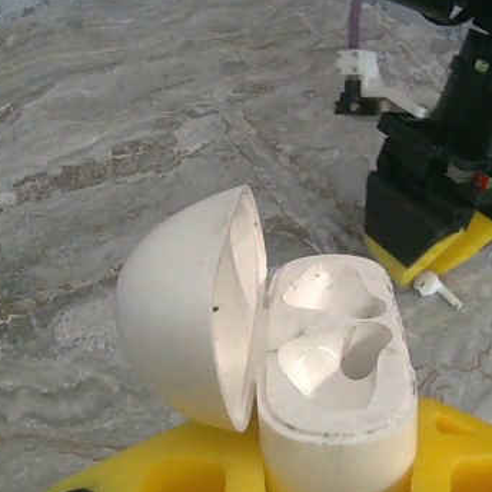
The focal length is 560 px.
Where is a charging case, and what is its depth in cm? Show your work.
Pixel: (308, 343)
Edge pixels: (163, 223), (409, 475)
Size in the image = √((409 − 163)² + (475 − 223)²) = 352 px
Actual size ≈ 4.4 cm
Depth = focal length × actual size / size in the image = 560 × 4.4 / 352 = 7.0 cm
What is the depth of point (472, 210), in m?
0.299
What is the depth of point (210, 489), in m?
0.070
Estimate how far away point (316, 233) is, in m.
0.387
